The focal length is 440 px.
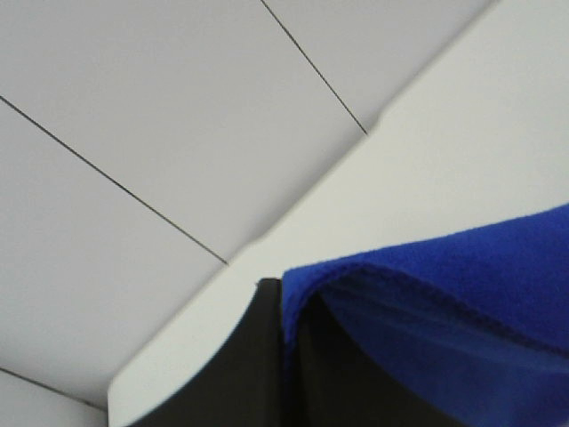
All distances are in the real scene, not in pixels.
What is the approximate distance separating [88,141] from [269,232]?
1.229ft

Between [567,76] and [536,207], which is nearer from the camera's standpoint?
[536,207]

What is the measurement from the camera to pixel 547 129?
613 mm

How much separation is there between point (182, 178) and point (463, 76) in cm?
54.4

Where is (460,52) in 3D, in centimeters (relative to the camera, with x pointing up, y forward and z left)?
(27.5, 86.4, -34.6)

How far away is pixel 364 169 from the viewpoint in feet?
2.70

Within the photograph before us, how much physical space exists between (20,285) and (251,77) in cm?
52.4

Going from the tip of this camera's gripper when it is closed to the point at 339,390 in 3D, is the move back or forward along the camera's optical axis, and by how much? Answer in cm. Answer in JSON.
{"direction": "back", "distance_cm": 5.3}

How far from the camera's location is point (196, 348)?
79.5 centimetres

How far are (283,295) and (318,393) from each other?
0.124 ft

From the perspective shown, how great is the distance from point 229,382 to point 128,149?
707 mm

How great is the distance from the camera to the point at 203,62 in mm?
721

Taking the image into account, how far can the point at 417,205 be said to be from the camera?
678mm

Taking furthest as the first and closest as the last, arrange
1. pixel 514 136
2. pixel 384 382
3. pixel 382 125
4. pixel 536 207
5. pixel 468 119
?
1. pixel 382 125
2. pixel 468 119
3. pixel 514 136
4. pixel 536 207
5. pixel 384 382

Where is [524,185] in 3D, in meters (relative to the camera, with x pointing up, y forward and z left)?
(0.011, 0.577, -0.315)

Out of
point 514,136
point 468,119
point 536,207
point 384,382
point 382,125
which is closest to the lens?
point 384,382

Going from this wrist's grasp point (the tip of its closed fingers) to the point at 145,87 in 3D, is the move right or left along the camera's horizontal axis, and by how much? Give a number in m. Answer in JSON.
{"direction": "left", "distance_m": 0.218}

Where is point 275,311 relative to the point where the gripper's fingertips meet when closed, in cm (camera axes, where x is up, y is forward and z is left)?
(0.6, -2.5, 0.2)

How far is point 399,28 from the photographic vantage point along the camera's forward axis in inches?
32.90

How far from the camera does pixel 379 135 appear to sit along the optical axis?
0.86 m

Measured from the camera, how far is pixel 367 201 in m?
0.76

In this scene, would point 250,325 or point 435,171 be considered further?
point 435,171

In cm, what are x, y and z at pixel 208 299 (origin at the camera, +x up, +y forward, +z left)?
(-20.9, 87.3, 14.8)

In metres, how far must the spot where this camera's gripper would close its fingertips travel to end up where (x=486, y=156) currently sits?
0.62

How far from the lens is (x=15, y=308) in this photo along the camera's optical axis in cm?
75.6

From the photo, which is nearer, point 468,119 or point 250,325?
point 250,325

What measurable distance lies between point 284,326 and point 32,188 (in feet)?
2.35
